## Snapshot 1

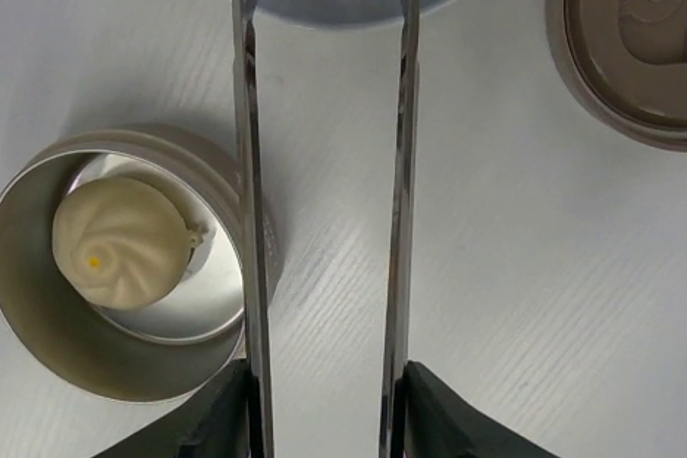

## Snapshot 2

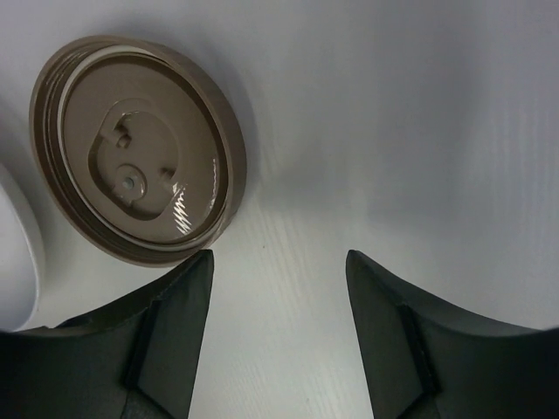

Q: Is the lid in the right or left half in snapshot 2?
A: Left
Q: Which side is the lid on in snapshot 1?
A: Right
